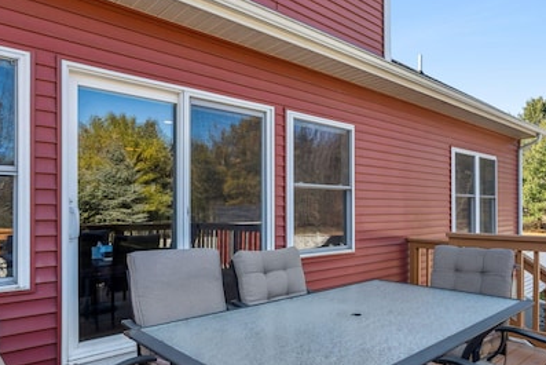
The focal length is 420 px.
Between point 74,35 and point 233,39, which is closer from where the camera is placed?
point 74,35

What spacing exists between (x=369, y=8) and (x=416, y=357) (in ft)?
16.5

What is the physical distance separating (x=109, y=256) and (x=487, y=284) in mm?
3010

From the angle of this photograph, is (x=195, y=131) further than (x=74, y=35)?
Yes

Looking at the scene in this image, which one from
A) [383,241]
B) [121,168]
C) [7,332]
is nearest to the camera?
[7,332]

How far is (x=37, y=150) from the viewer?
299 centimetres

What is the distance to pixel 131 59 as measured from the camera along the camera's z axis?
3408mm

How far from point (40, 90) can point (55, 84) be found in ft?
0.34

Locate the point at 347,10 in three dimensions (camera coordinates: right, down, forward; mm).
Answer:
(947, -2152, 5241)

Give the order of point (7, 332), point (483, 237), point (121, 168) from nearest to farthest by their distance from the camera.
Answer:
point (7, 332) → point (121, 168) → point (483, 237)

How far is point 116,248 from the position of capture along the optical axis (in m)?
3.54

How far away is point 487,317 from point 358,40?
162 inches

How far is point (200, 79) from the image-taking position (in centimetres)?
379

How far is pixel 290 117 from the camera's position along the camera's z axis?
14.6ft

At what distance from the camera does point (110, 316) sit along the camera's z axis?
3441mm

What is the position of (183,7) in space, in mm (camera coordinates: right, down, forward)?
(-670, -1332, 3318)

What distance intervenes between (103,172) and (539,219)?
26.2m

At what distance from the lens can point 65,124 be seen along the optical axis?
310 cm

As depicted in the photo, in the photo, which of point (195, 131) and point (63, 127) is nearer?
point (63, 127)

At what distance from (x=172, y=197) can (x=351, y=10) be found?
11.2 ft

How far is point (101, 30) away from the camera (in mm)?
3293

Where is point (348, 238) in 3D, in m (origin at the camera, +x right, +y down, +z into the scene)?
(0.94, 0.70, 5.02)

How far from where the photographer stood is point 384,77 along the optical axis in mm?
4861
